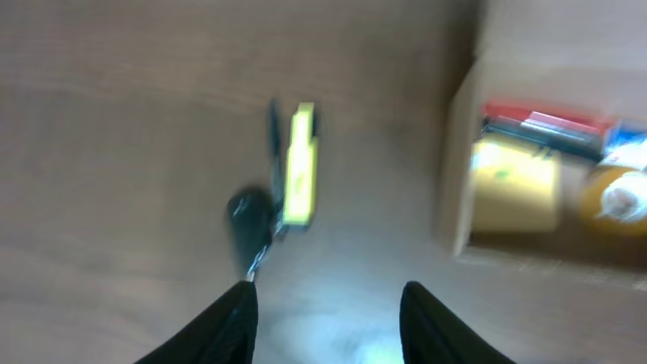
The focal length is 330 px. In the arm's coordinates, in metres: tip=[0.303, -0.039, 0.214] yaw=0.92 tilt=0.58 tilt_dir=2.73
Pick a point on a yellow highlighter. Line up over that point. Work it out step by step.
Yellow highlighter: at (301, 151)
Going straight down, the gripper lands at: (360, 241)
Gap right in the image ≈ -0.056 m
Gap up in the image ≈ 0.087 m
Image right, in the arm's axes = (cos(yaw), sin(yaw)) = (cos(0.92), sin(0.92)) = (0.606, 0.796)
Image up, in the arm's axes = (-sin(yaw), cos(yaw)) = (-0.796, 0.606)
Move = gap right · image right + gap up · image up = -0.056 · (0.606, 0.796) + 0.087 · (-0.796, 0.606) = (-0.103, 0.008) m
Goal = tip + move = (0.303, -0.039) + (-0.103, 0.008) = (0.200, -0.031) m
Length of the move = √((-0.103)² + 0.008²) = 0.103 m
Lined up before moving (within 0.02 m)? 0.103 ≥ 0.02, so no
